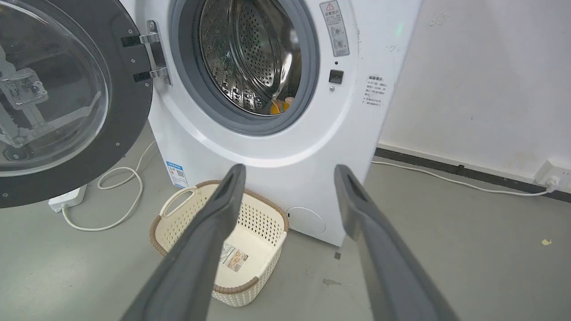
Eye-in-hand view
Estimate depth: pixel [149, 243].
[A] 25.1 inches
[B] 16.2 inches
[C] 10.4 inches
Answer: A
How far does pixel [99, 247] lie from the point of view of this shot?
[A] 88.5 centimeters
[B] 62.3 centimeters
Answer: B
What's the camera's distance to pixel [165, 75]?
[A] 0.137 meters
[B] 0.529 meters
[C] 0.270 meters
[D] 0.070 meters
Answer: B
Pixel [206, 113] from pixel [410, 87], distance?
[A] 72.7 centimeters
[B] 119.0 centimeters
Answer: A
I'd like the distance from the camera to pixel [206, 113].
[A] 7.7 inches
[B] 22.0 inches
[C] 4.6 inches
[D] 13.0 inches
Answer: B
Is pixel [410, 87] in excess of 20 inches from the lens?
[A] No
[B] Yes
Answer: B
